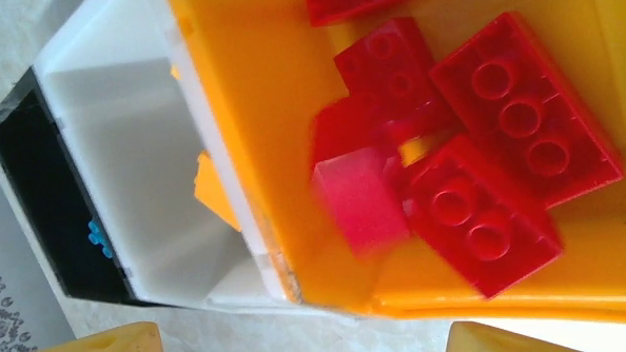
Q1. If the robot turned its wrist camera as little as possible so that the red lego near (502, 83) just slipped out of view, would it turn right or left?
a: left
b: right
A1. a: left

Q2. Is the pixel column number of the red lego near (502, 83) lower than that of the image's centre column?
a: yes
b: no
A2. b: no

